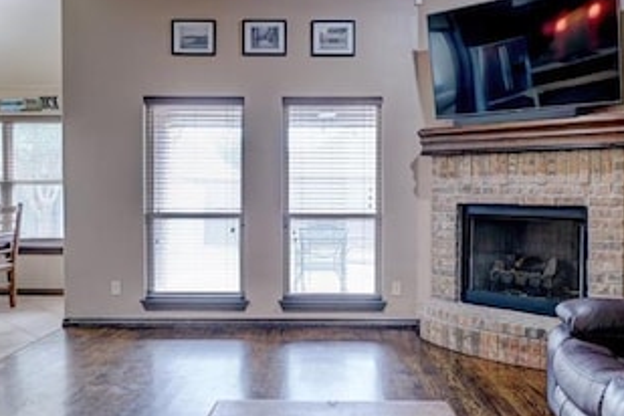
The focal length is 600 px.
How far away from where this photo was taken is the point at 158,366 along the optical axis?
4.31m

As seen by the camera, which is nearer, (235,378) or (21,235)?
(235,378)

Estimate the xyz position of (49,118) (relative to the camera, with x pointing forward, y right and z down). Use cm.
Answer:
(734, -315, -108)

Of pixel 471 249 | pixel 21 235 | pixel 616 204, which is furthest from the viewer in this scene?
pixel 21 235

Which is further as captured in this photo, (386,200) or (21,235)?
(21,235)

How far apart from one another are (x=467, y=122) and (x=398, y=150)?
0.71m

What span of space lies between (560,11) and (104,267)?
4.27 metres

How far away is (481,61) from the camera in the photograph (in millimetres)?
4535

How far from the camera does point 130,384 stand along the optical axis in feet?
12.9

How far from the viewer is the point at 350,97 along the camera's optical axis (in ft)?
17.3

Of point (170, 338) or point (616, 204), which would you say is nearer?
point (616, 204)

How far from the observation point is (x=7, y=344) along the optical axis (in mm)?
4991

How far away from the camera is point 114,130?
213 inches

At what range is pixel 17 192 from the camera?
24.4 ft

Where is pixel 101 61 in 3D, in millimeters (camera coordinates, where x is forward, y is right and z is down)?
(5382, -1852, -1299)

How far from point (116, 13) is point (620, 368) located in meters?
4.80

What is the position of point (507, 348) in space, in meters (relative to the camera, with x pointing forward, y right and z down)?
(4.33, 1.44, 1.02)

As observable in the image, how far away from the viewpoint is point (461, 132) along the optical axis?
4671 millimetres

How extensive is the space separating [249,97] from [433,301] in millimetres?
2385

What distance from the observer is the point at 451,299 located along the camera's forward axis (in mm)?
4856

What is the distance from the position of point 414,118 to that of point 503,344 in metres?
2.05

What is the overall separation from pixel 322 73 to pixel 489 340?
2650 mm

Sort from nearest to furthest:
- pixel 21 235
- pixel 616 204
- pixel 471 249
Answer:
pixel 616 204
pixel 471 249
pixel 21 235
